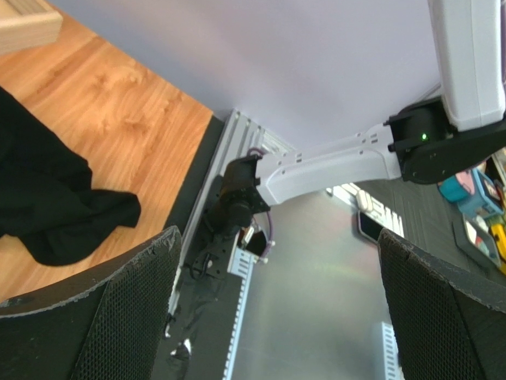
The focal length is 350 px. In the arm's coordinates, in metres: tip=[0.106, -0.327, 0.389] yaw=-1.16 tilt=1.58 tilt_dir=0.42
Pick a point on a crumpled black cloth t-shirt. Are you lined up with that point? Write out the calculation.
Crumpled black cloth t-shirt: at (0, 180)
Where the gripper would land if it went straight down: below the picture
Error right in the picture ≈ -0.157 m
Error up in the picture ≈ 0.171 m
Picture right, in the arm's axes = (cos(yaw), sin(yaw)) = (cos(-1.16), sin(-1.16)) = (0.399, -0.917)
Picture up, in the arm's axes = (-sin(yaw), cos(yaw)) = (0.917, 0.399)
Move = error right · picture right + error up · picture up = -0.157 · (0.399, -0.917) + 0.171 · (0.917, 0.399) = (0.094, 0.212) m
Goal = tip + move = (0.106, -0.327) + (0.094, 0.212) = (0.200, -0.115) m
Distance to move = √(0.094² + 0.212²) = 0.232 m
Lined up (within 0.02 m)? 0.232 ≥ 0.02, so no
